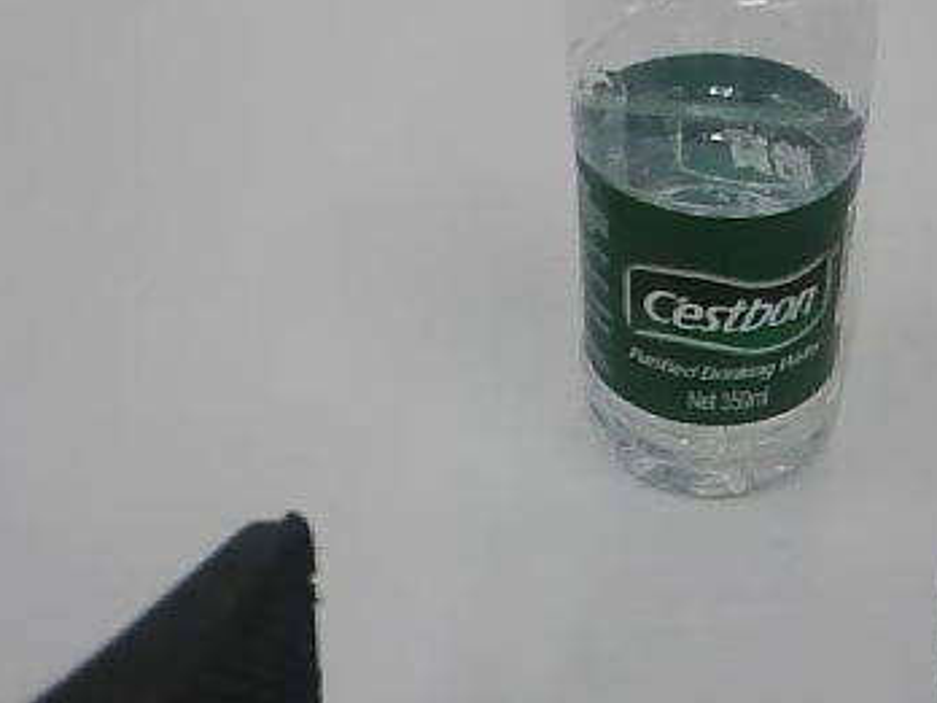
(1) For the gripper to line up with the bottle seen at [717, 127], what vertical move in the gripper's own frame is needed? Tell me briefly.
Solution: 0.2 cm up in the tool frame.
(2) Is the gripper to the left of the bottle seen at [717, 127] in the image? Answer yes or no.
Solution: yes
(3) How far to go forward till I'm level with the bottle seen at [717, 127]? Tell me briefly.
Solution: 12.6 cm more.
